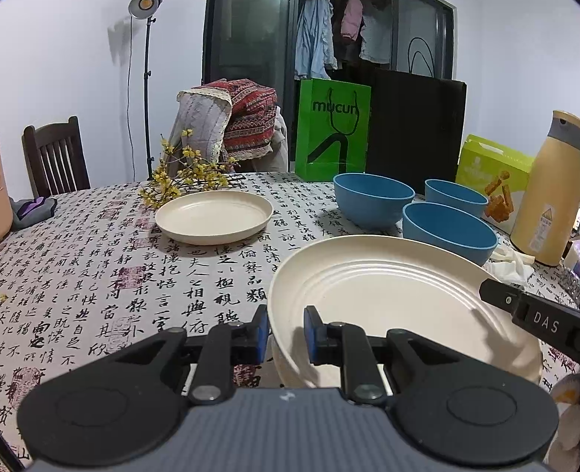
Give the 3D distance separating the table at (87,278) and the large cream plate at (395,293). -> Around 38.2 cm
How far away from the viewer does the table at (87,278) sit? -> Around 30.8 cm
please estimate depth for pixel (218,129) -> Around 104.7 cm
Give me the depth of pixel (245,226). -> Around 47.4 cm
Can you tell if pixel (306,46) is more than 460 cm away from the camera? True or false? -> False
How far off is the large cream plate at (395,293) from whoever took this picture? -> Around 21.7 cm
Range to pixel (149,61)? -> Around 140.8 cm
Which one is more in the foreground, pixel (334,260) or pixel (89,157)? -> Pixel (334,260)
